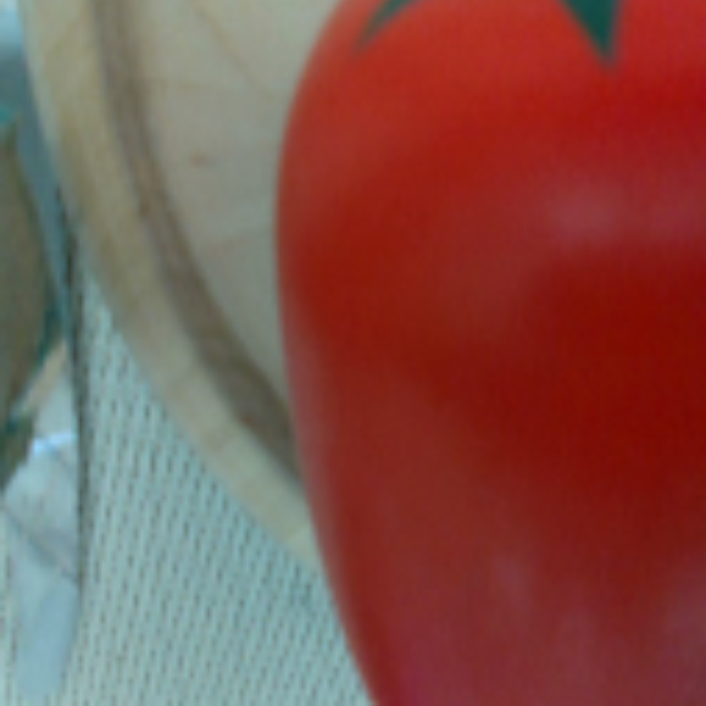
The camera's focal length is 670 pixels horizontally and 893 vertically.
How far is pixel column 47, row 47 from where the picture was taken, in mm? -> 85 mm
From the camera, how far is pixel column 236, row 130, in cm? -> 9.2 cm
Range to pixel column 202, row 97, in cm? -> 9.0 cm
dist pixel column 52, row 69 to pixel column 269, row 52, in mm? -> 27 mm
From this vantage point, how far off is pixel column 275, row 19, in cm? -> 8.7 cm
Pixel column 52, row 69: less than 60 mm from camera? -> No
